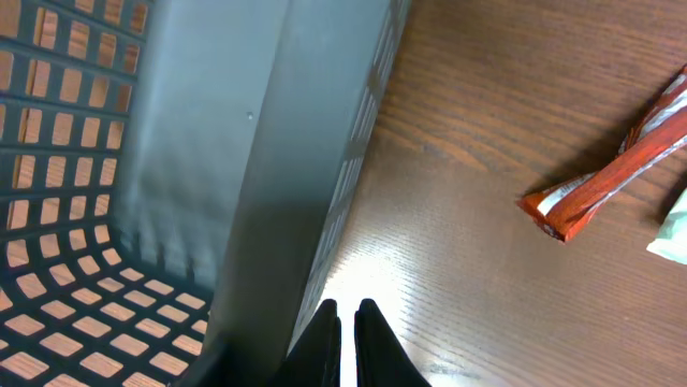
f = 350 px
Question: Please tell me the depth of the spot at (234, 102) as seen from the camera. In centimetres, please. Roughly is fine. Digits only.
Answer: 32

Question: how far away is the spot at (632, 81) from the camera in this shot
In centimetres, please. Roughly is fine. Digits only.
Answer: 28

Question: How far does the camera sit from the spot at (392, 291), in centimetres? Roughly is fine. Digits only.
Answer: 34

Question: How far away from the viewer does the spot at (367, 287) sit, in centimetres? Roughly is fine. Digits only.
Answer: 34

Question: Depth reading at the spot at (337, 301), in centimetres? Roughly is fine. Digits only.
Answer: 35

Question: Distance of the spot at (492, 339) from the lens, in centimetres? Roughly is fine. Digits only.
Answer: 32

